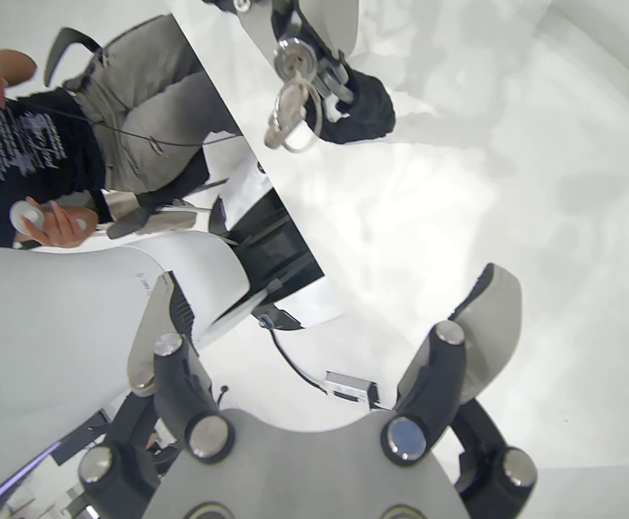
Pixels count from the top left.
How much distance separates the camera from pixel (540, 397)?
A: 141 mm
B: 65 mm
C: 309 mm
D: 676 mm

C: 309 mm

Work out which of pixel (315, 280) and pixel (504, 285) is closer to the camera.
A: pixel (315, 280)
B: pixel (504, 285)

B: pixel (504, 285)

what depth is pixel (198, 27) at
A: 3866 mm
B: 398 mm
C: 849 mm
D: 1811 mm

B: 398 mm

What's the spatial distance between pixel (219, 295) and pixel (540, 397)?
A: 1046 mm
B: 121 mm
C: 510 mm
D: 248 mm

C: 510 mm

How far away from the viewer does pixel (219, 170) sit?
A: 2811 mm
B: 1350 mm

B: 1350 mm

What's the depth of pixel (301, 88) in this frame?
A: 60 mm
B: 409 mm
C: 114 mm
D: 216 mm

C: 114 mm

